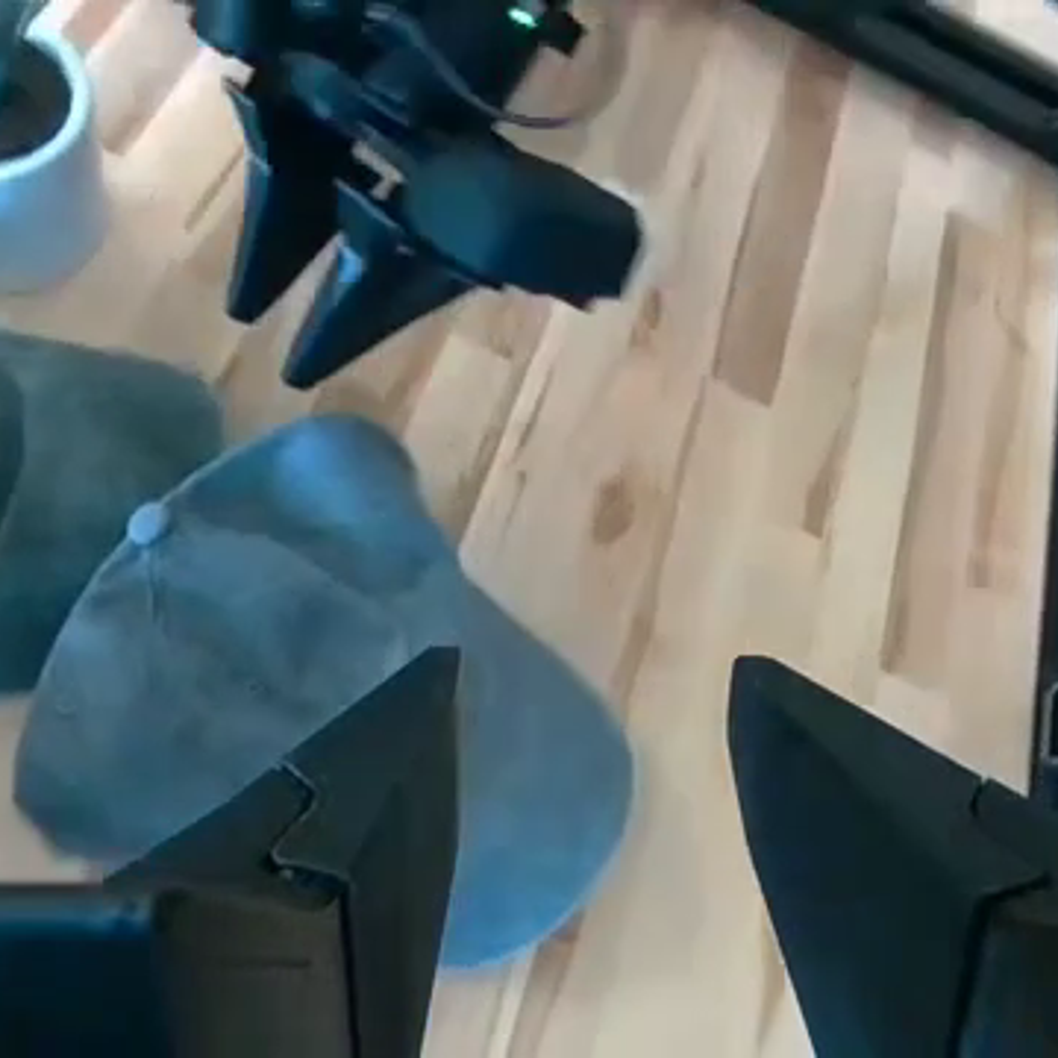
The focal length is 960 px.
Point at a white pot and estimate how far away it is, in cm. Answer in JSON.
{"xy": [1, 221], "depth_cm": 38.5}
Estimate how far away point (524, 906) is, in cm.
37.1
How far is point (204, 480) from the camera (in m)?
0.37
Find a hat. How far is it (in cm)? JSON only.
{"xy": [280, 583], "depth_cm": 36.1}
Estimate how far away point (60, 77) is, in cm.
39.1
